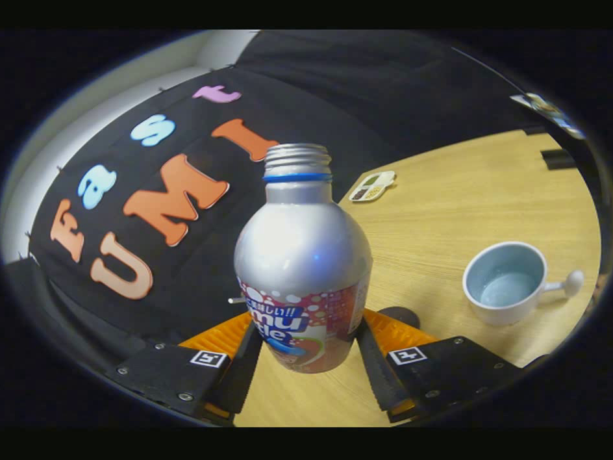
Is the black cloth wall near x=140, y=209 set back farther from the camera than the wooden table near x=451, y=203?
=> yes
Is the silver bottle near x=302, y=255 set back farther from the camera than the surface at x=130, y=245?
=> no
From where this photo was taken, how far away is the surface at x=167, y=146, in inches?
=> around 22.2 in
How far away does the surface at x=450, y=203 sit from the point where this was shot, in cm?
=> around 31.8 cm
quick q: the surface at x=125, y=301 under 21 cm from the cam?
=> no
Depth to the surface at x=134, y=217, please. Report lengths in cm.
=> around 53.7 cm
